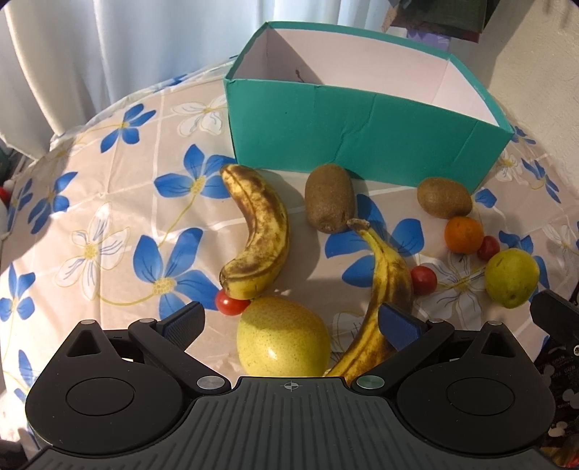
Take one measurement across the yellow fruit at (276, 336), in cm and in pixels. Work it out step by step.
Real span ≈ 6.0 cm
Opposite edges: (237, 336), (329, 336)
Span in pixels = 329 - 237 = 92 px
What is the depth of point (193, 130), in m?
0.323
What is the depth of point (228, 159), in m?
0.289
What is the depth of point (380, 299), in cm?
19.3
